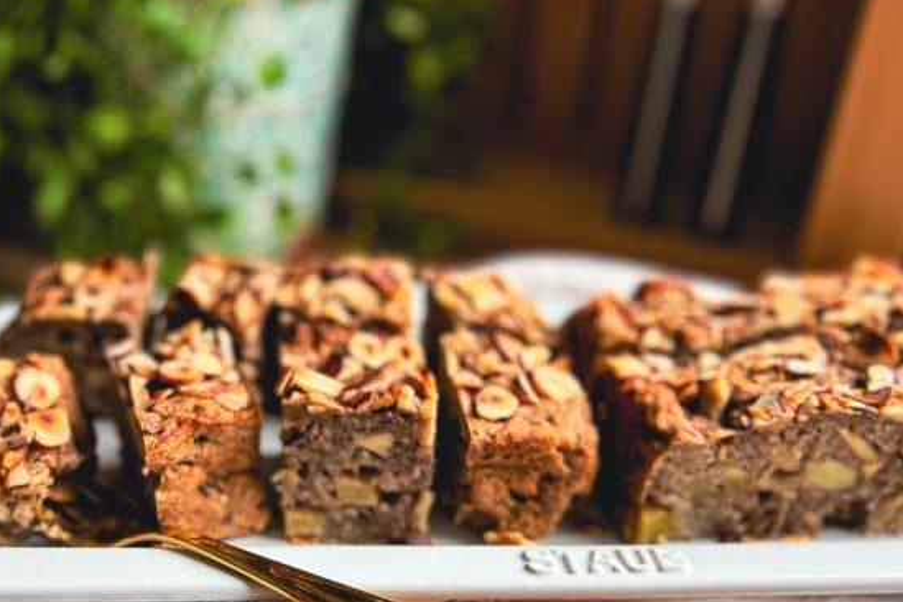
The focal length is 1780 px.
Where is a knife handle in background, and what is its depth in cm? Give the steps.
Position in the image: (657, 115)
Edges: (635, 219), (680, 5)
Size in the image = sqrt((680 - 635)^2 + (219 - 5)^2) = 219 px
Real size ≈ 9.1 cm
Distance = focal length * real size / size in the image = 1780 * 9.1 / 219 = 74.0 cm
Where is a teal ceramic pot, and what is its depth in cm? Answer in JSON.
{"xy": [275, 97], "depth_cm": 69.9}
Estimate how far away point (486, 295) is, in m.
0.574
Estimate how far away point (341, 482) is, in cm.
51.9
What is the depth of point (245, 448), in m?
0.517
